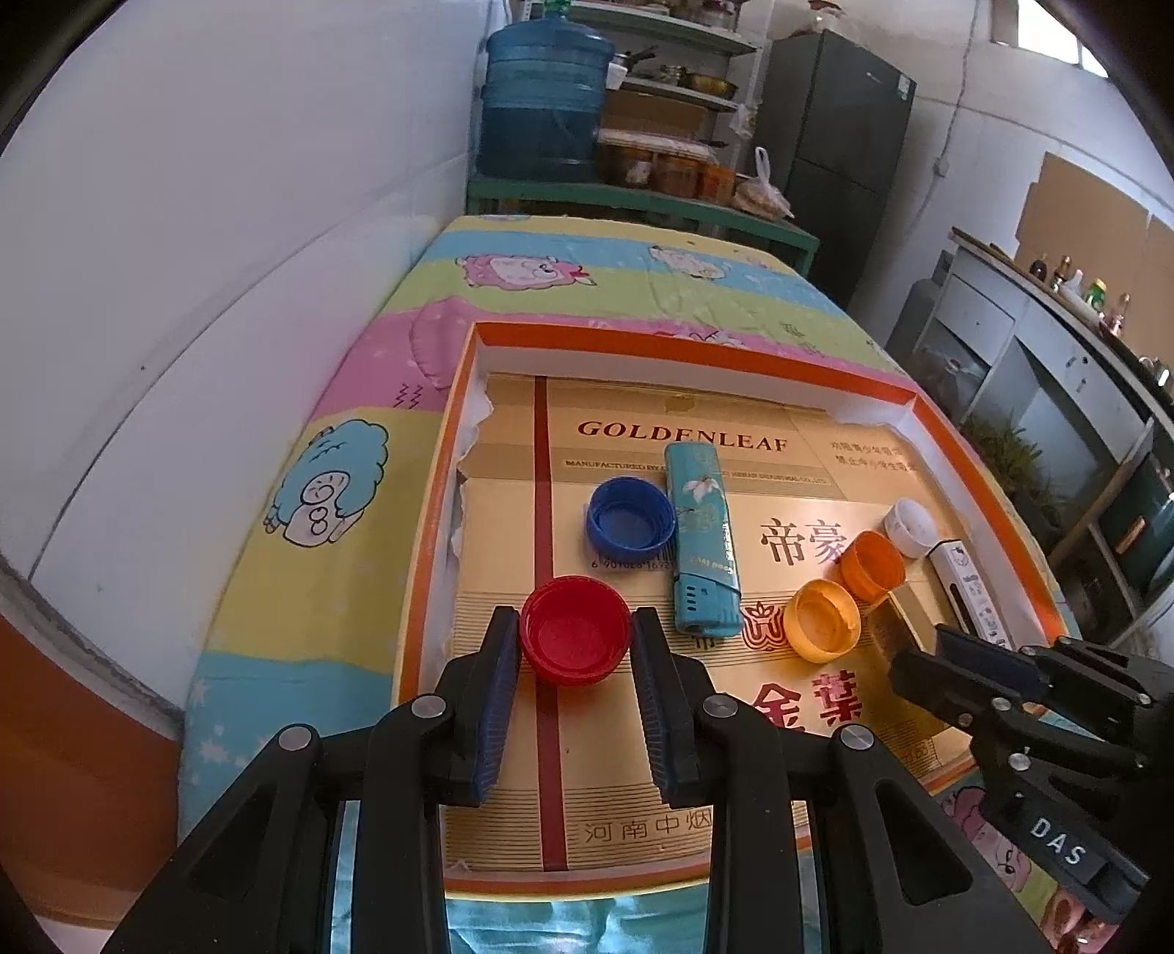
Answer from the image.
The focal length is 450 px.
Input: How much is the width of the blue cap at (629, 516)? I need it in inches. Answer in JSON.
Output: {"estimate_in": 1.2}
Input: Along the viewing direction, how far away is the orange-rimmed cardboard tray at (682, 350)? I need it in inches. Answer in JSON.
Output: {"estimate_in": 9.2}
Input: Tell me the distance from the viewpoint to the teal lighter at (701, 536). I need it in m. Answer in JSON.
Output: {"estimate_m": 0.157}
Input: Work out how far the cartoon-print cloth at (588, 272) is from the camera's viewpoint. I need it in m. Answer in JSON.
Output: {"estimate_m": 0.384}
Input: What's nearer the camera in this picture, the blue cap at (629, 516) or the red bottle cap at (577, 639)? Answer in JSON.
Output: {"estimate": "red bottle cap"}
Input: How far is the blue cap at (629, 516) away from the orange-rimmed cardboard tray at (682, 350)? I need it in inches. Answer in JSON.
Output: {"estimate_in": 4.7}
